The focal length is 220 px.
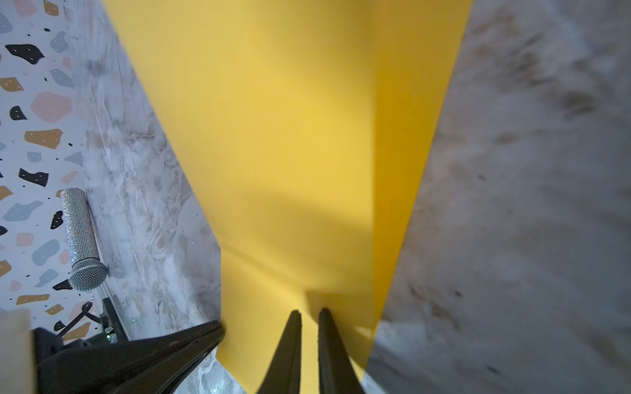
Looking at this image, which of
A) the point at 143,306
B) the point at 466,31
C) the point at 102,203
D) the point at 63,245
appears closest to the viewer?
the point at 466,31

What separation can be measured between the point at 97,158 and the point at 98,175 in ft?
0.10

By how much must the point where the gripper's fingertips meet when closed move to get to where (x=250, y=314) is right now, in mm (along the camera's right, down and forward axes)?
(-35, 15, 36)

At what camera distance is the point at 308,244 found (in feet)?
0.31

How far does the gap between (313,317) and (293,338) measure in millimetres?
26

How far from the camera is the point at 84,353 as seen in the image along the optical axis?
110mm

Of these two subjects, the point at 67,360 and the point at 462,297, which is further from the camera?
the point at 67,360

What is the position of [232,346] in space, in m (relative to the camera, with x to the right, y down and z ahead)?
(-0.054, 0.096, 0.150)

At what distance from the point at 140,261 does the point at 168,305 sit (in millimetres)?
87

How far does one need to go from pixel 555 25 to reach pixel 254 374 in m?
0.18

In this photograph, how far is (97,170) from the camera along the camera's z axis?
380 mm

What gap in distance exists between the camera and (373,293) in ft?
0.26

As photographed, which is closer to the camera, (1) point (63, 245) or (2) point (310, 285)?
(2) point (310, 285)

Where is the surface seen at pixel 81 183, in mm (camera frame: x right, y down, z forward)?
(-550, -26, 527)

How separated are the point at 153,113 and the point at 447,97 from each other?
222mm

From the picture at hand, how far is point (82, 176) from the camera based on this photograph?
0.53m

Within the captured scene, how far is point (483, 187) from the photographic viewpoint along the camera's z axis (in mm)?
58

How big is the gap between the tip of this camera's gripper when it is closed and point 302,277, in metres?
0.02

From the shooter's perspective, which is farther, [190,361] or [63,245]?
[63,245]

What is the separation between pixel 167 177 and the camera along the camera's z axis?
190 millimetres

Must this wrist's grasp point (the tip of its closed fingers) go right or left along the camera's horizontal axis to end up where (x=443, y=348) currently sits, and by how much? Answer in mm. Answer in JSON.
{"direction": "right", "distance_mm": 42}

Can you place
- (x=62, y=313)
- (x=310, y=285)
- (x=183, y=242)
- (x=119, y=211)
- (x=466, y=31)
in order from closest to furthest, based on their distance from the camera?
1. (x=466, y=31)
2. (x=310, y=285)
3. (x=183, y=242)
4. (x=119, y=211)
5. (x=62, y=313)

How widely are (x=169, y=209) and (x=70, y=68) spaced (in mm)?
540

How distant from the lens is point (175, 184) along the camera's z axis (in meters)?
0.18

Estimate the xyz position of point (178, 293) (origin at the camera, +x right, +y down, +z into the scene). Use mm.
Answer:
(-122, 85, 203)

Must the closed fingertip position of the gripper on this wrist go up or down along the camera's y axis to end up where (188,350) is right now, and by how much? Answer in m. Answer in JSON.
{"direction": "down", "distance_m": 0.038}

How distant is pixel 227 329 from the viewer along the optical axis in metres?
0.15
